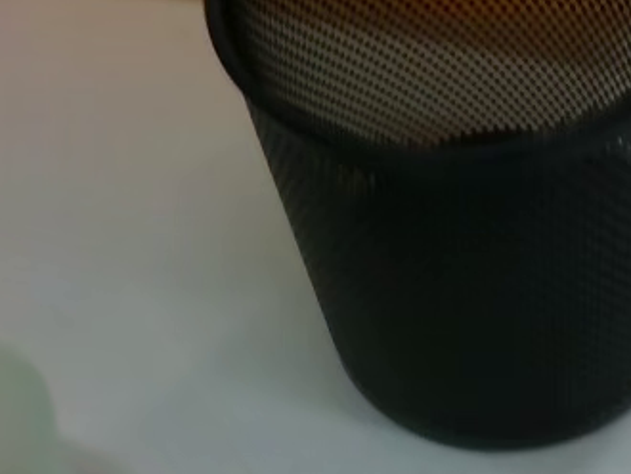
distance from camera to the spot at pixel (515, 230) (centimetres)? It's about 18.0 cm away.
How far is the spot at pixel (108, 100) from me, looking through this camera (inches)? I'd estimate 12.8 in.
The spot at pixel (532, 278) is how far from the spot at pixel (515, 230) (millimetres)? Close to 16 mm.
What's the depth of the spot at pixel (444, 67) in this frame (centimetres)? It's roughly 25.1 cm from the lens.
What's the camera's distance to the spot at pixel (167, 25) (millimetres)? Roughly 337 mm.
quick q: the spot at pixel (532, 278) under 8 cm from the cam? nope
